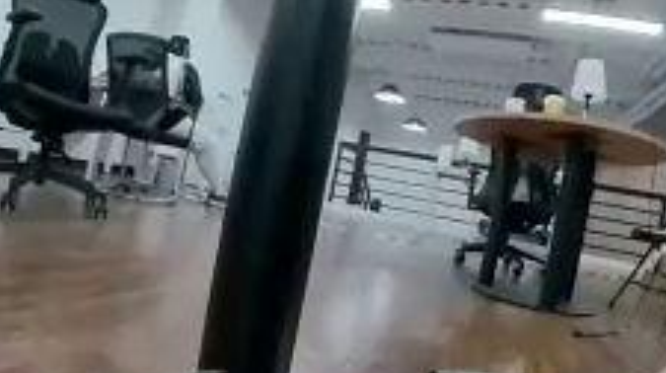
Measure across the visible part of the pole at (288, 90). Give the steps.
Real size ≈ 4.3 cm
Endpoints: (254, 84), (342, 101)
Size in pixels = sqrt((342 - 254)^2 + (101 - 84)^2) = 90 px
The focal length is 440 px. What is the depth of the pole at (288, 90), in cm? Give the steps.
Depth = focal length * real size / size in pixels = 440 * 4.3 / 90 = 21.0 cm
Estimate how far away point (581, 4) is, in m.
4.659
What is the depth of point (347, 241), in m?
2.757
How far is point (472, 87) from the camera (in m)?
5.026
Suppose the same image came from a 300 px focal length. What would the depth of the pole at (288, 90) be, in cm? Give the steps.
Depth = focal length * real size / size in pixels = 300 * 4.3 / 90 = 14.3 cm
